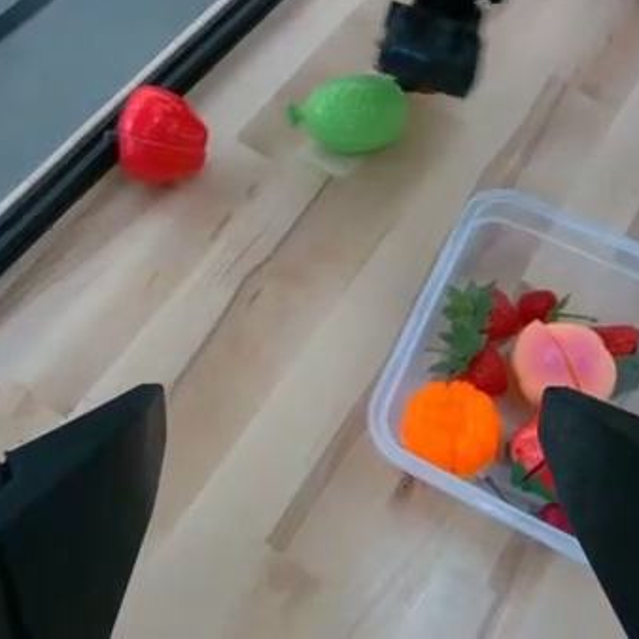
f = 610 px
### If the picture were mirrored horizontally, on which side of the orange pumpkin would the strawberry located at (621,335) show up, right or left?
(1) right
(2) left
(2)

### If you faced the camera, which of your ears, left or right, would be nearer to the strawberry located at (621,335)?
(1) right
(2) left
(2)

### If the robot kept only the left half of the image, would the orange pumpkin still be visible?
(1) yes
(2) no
(2)

